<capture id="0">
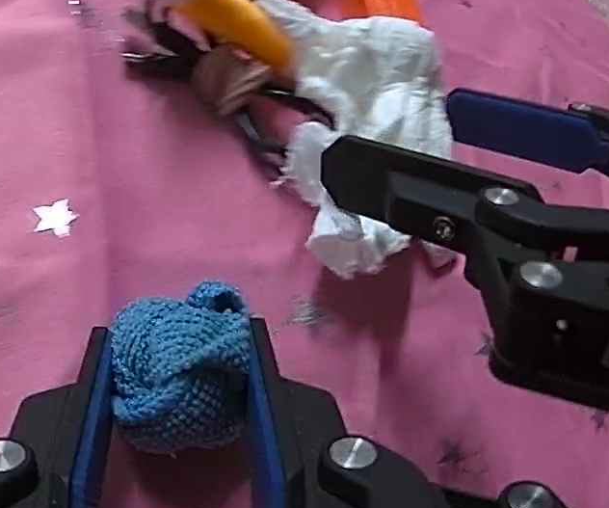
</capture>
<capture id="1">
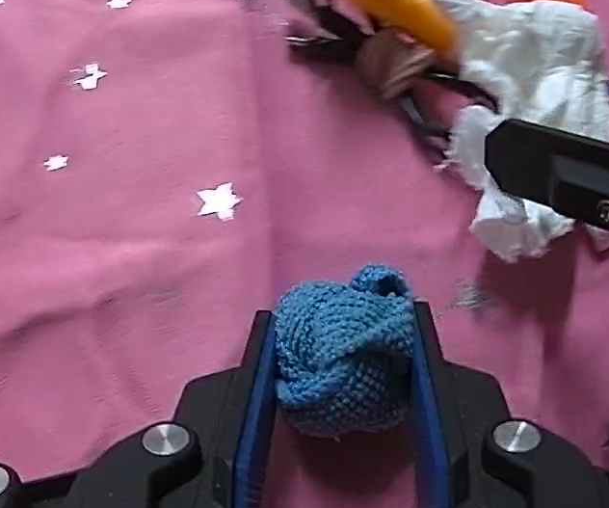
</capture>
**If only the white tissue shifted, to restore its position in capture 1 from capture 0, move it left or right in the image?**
right

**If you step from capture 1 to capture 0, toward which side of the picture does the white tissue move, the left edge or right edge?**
left edge

